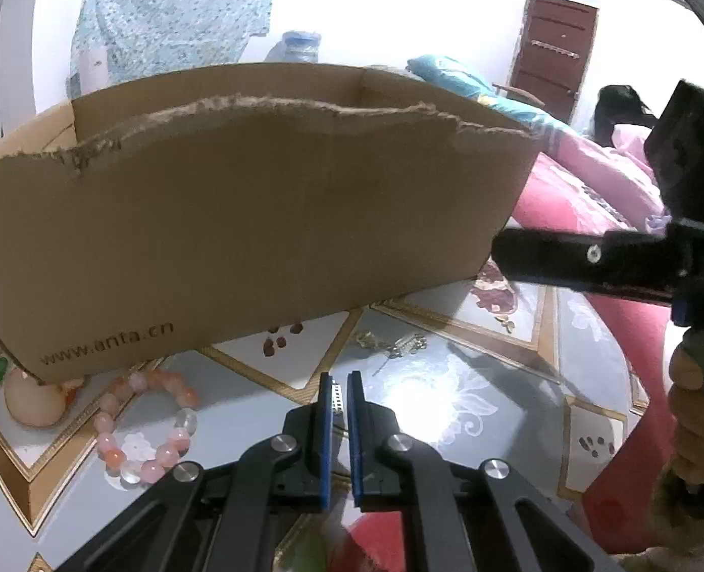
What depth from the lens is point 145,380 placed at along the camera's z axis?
0.115 metres

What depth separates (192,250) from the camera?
0.101 m

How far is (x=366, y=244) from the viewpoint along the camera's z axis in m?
0.143

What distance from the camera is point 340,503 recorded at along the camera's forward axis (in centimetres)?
10.0

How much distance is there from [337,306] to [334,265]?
3.2cm

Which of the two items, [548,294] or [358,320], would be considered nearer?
[358,320]

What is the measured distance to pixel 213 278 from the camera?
0.115 m

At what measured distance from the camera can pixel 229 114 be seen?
0.074 meters

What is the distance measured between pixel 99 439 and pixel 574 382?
0.896ft

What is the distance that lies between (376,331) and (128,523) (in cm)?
14.5

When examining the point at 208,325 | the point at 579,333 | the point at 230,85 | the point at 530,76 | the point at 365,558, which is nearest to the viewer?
the point at 365,558

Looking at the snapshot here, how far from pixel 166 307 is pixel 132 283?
0.020m

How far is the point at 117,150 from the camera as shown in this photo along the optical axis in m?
0.063

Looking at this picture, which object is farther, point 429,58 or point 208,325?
point 429,58

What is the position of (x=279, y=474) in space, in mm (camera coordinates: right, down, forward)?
(-19, 49, 69)

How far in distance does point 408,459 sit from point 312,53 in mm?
2120

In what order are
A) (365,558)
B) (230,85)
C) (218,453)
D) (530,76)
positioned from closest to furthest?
(365,558) < (218,453) < (230,85) < (530,76)

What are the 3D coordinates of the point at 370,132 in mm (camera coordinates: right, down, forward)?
(7, -54, 100)

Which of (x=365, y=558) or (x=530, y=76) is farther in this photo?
(x=530, y=76)

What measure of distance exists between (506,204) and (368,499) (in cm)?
17.6

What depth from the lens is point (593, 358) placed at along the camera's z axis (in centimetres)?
18.1

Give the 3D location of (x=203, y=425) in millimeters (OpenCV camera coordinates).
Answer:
(-63, 59, 112)

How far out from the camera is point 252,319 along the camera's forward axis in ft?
0.471
